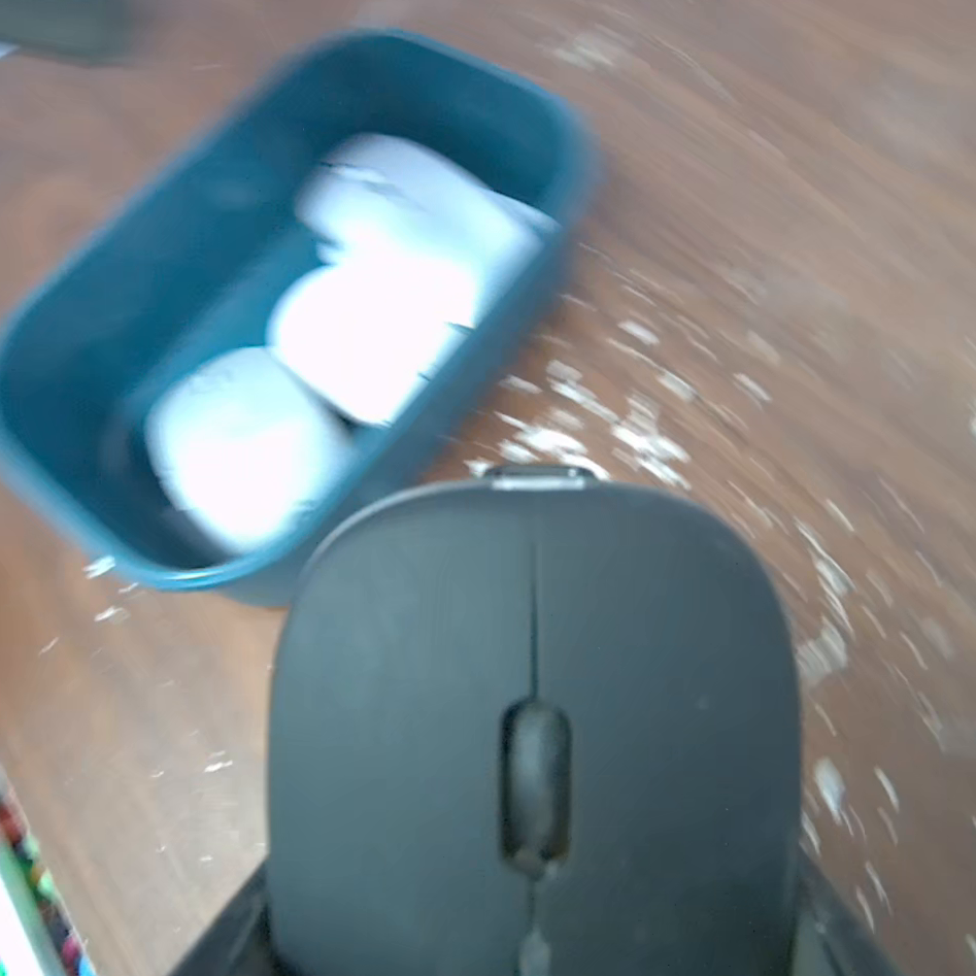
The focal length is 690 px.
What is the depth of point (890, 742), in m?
0.24
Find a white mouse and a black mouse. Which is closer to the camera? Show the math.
White mouse: pixel (246, 442), depth: about 26.6 cm
Black mouse: pixel (535, 863), depth: about 6.8 cm
Depths: 6.8 < 26.6
Closer to the camera: black mouse
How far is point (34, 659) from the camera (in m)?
0.29
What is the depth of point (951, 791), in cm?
23.6
